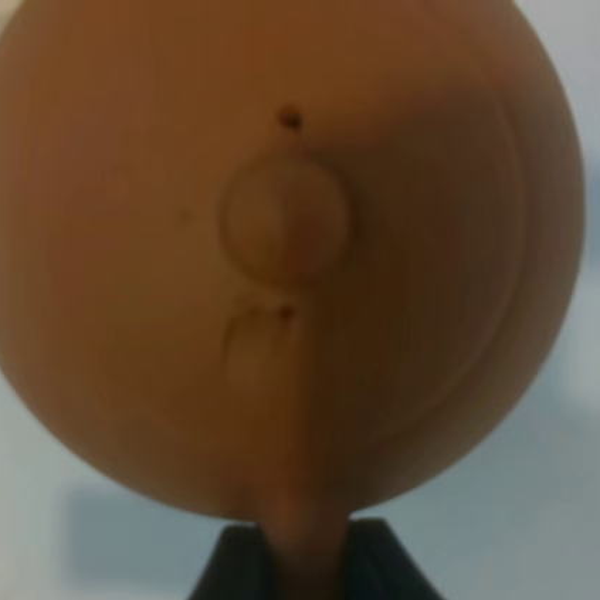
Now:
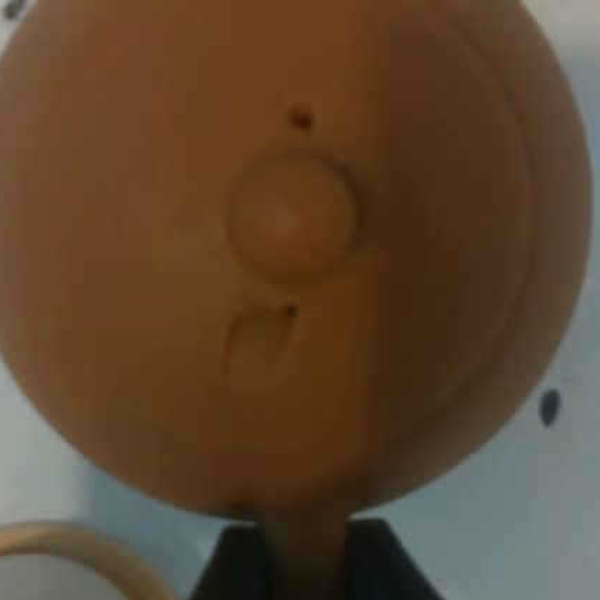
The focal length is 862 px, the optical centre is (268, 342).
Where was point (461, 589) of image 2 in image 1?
out of view
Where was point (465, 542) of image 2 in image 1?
[160, 597]
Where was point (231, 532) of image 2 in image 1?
on the gripper
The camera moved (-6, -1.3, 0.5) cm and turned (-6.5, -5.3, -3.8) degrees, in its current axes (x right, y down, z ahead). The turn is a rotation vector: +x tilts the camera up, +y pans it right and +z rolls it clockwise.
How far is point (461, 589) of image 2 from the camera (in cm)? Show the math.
Same point in image 1: out of view, so can't triangulate
Depth by eye ~ 22.1 cm
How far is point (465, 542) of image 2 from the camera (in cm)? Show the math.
Same point in image 1: (160, 597)
Lens distortion: small
Without the rotation = (160, 597) rotated by (6.5, 5.3, 3.8) degrees = (229, 487)
Parallax in x = 229 - 465 = -236 px
Pixels from centre = 229 - 268 = -39 px
Depth = (focal length * move right - pixels from centre * move ahead) / parallax = (862 * (-6) - (-39) * 0.5) / (-236) = (-5172 - (-19.5)) / (-236) = -5152.5 / (-236) = 21.8 cm
